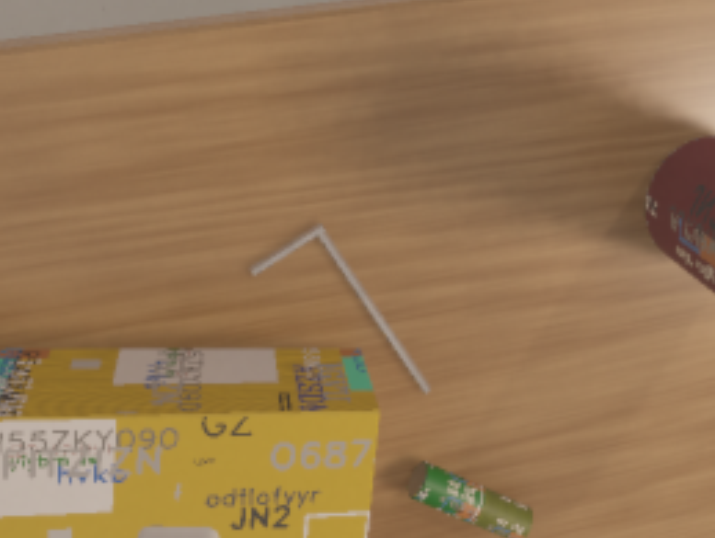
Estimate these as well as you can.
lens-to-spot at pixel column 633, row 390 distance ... 40.0 centimeters.
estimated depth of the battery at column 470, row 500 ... 39.0 centimeters.
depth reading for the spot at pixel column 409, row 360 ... 37.8 centimeters.
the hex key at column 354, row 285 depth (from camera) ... 36.4 centimeters.
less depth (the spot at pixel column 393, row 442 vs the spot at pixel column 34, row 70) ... The spot at pixel column 34, row 70.
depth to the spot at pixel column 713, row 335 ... 39.7 centimeters.
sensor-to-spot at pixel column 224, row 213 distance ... 35.1 centimeters.
